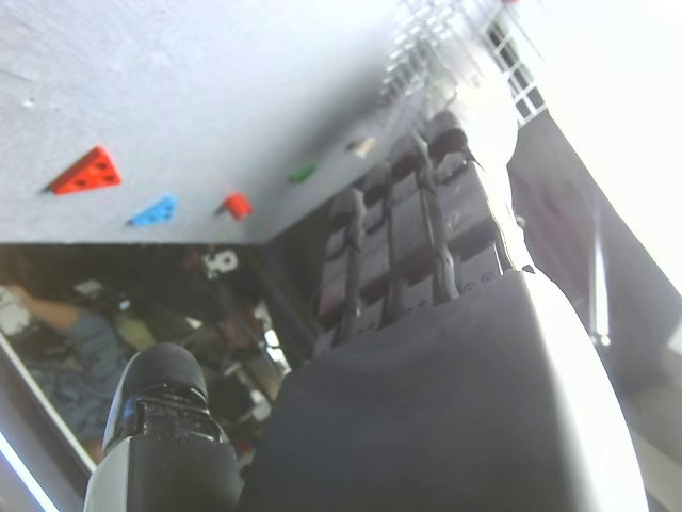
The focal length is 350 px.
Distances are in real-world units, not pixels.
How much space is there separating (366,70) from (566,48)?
0.894 ft

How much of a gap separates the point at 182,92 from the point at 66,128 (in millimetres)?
82

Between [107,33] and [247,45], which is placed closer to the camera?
[107,33]

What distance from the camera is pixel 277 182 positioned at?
0.59 metres

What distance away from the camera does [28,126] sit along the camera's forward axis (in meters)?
0.20

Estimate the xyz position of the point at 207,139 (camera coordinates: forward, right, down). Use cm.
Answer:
(34.5, -15.5, -13.1)

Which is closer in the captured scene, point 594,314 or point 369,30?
point 369,30

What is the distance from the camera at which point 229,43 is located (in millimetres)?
251

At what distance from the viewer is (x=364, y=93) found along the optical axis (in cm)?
47.9

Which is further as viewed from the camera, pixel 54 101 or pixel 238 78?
pixel 238 78

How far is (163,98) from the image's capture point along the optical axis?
0.850 feet

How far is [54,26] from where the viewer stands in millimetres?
166

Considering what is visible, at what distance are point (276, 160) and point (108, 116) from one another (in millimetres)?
272

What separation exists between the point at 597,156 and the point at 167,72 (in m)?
0.55

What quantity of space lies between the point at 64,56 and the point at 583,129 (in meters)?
0.59

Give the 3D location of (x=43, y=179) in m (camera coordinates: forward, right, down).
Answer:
(0.253, -0.237, -0.068)

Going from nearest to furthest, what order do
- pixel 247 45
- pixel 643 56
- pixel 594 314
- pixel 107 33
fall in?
pixel 107 33, pixel 247 45, pixel 643 56, pixel 594 314

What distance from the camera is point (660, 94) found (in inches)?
15.83

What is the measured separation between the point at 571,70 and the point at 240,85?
0.44 metres

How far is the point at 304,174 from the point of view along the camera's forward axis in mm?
638

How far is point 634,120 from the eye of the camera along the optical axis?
1.455 ft

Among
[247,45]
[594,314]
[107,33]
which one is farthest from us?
[594,314]

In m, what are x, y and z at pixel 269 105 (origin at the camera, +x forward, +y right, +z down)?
(0.357, -0.097, -0.170)
